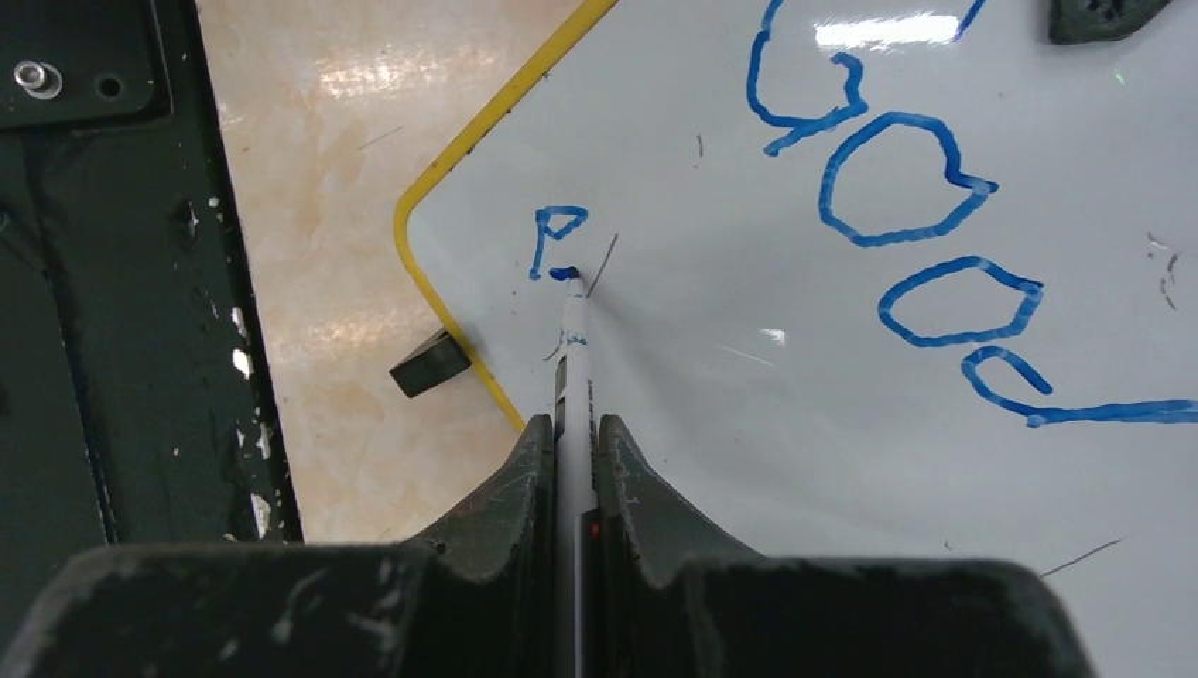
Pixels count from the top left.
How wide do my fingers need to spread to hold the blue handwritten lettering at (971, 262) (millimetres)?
Around 19 mm

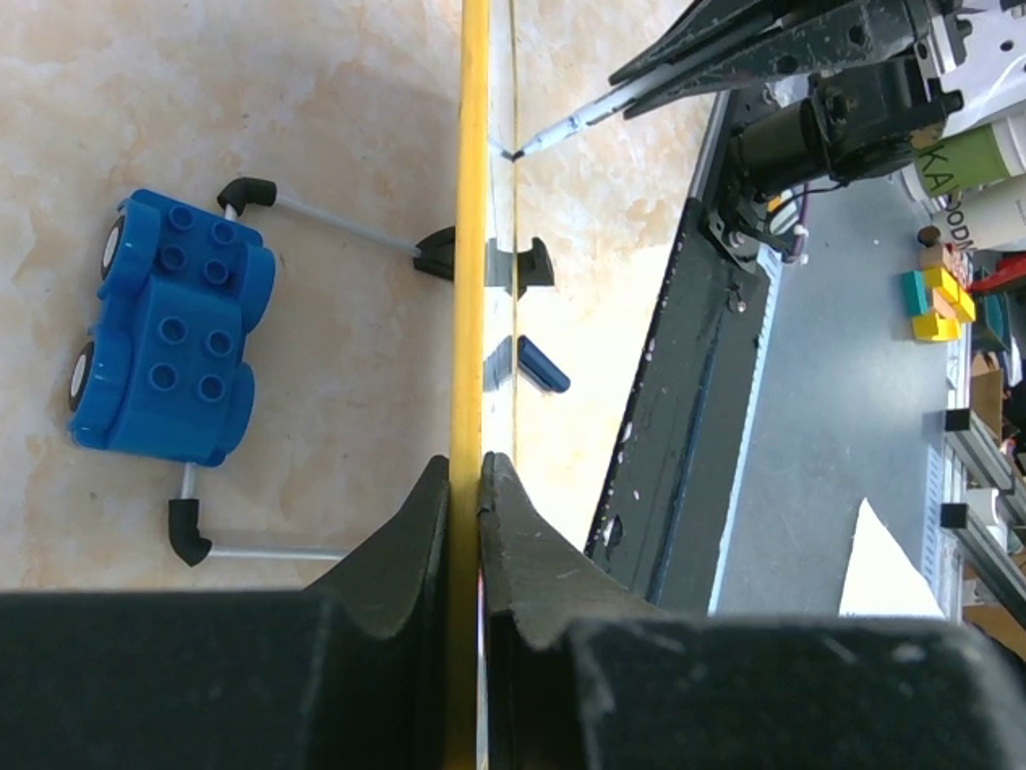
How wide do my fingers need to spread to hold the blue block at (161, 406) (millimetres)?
Around 49 mm

